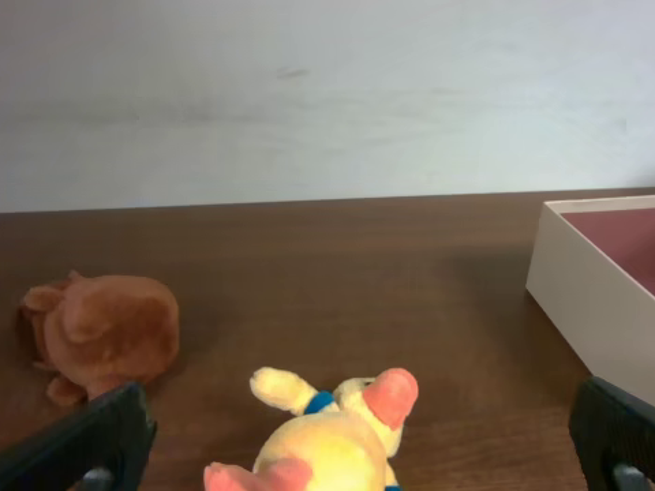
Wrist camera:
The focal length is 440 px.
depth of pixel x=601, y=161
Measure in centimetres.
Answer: Estimated at 59.3 centimetres.
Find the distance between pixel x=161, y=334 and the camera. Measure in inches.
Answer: Approximately 12.7 inches.
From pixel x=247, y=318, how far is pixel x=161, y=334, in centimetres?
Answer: That's roughly 8.7 centimetres.
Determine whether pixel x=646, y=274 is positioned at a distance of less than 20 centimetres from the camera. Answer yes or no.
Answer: No.
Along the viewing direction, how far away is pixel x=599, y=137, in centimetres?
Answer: Maybe 57.5 centimetres.
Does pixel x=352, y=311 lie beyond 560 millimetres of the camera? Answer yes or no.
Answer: No.
